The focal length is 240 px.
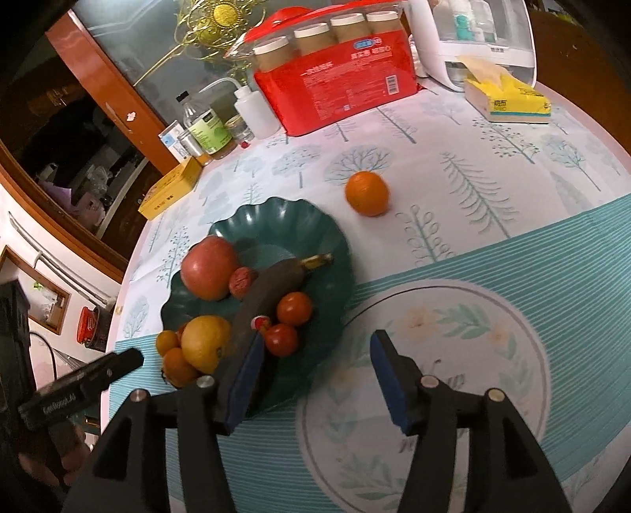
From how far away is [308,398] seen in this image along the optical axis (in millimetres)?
175

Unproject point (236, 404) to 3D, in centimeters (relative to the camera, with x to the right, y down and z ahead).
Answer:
(-2.9, 4.8, 7.5)

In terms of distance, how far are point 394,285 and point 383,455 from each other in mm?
138

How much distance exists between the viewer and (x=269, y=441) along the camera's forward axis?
6.49 inches

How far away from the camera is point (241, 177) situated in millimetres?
399

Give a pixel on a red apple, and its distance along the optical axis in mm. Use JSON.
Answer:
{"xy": [211, 272], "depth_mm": 222}

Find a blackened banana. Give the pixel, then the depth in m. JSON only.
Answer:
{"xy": [272, 292], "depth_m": 0.200}

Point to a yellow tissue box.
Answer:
(509, 99)

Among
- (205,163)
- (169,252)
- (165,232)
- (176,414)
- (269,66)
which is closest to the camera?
(176,414)

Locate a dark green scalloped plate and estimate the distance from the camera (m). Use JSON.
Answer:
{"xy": [276, 225], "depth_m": 0.272}

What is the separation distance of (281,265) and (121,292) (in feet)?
1.498

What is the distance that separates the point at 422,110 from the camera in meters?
0.312

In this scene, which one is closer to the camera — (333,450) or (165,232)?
(333,450)

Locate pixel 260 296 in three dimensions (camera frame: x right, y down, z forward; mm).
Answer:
(-47, 20, 198)

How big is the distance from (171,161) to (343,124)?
541mm

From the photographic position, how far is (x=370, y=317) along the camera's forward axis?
190 mm

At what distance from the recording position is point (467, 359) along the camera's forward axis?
5.62 inches

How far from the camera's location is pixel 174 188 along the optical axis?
0.462 m

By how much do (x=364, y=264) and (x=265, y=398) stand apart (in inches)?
5.62

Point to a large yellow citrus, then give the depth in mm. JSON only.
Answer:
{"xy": [207, 343], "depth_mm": 181}

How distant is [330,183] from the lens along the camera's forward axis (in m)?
0.291
